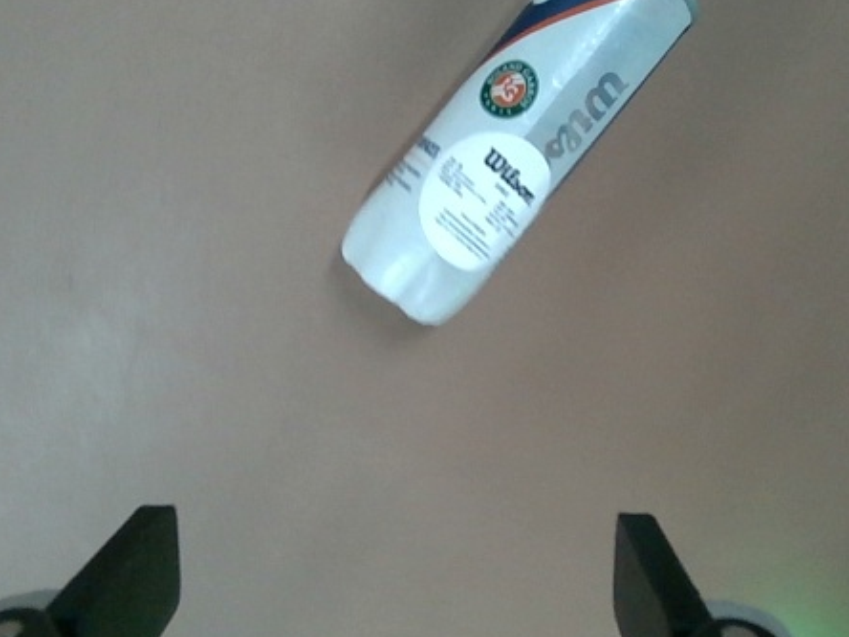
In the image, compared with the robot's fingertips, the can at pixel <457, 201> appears higher.
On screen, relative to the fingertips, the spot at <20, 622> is lower.
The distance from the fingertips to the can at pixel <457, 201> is 0.22 meters.
